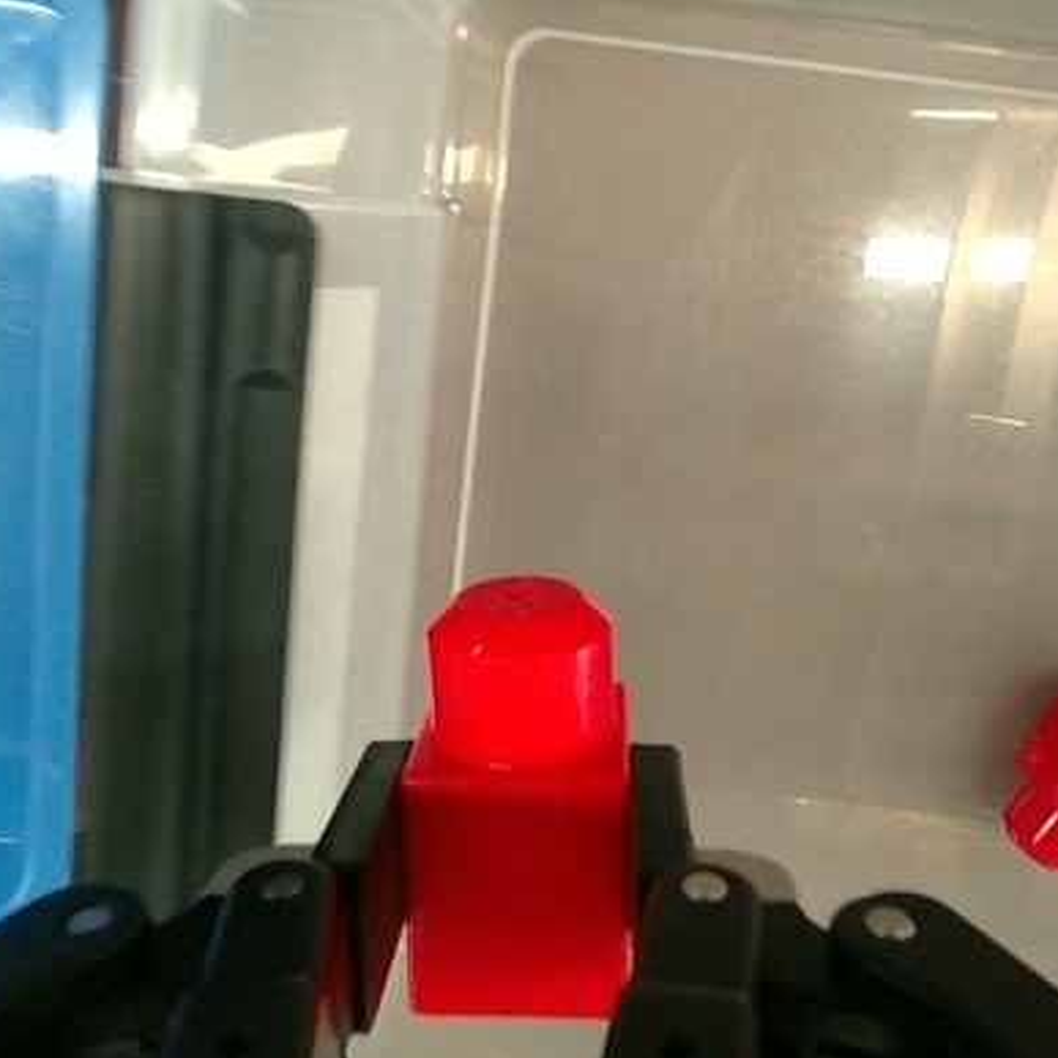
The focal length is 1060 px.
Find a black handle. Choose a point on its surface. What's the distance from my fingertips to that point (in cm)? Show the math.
Where the fingertips would meet: at (519, 847), depth ~ 16.4 cm
Black handle: at (198, 548), depth ~ 17.8 cm
Ahead = object depth - fingertip depth = 17.8 - 16.4 = 1.4 cm
Right of the fingertips ~ -5.5 cm
Down from the fingertips ~ -4.5 cm
Distance = sqrt(ahead**2 + right**2 + down**2) = sqrt(1.4**2 + (-5.5)**2 + (-4.5)**2) = 7.2 cm
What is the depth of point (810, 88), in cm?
32.1
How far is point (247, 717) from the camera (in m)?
0.186
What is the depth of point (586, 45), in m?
0.320
